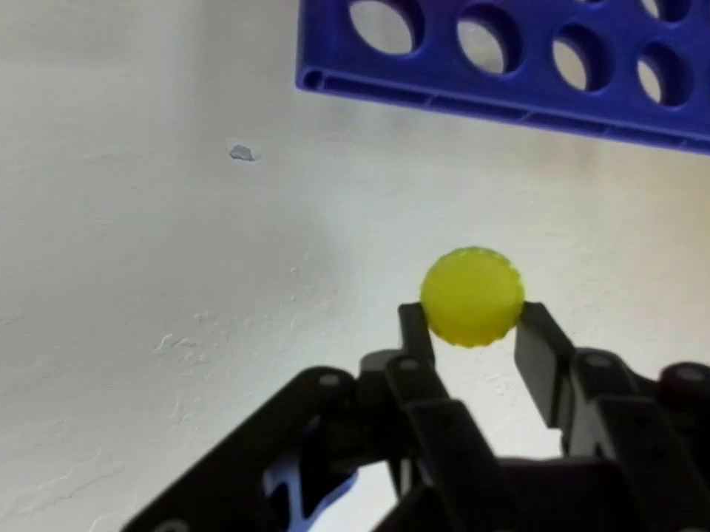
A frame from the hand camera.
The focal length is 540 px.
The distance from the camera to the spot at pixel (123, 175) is twenty-nine centimetres.
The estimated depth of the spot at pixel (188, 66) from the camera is thirty centimetres.
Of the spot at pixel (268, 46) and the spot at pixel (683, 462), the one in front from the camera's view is the spot at pixel (683, 462).
